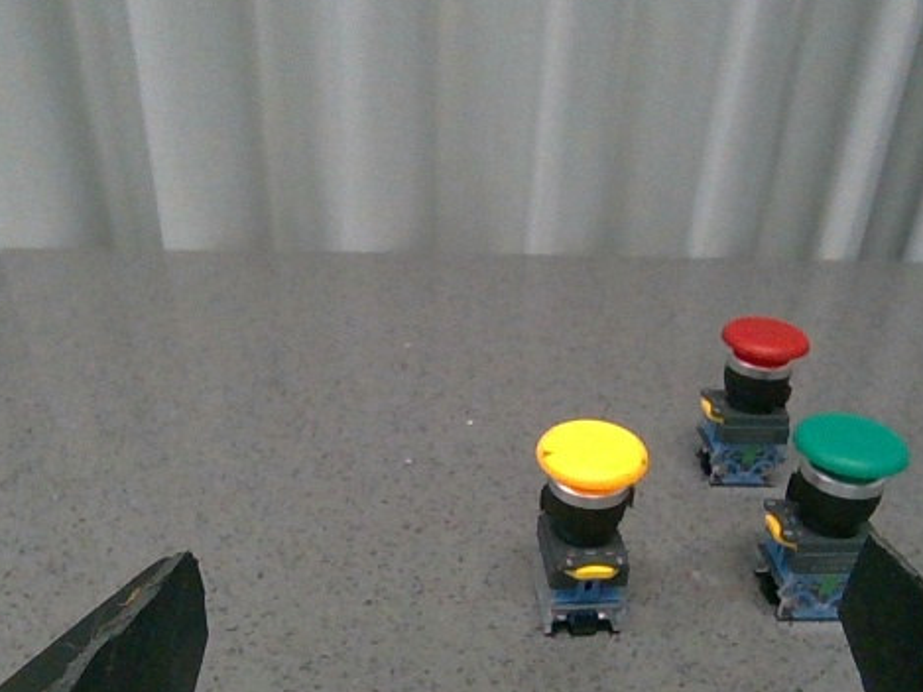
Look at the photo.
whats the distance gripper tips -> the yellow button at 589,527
Roughly 180 mm.
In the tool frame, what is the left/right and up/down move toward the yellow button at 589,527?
44 mm right and 105 mm down.
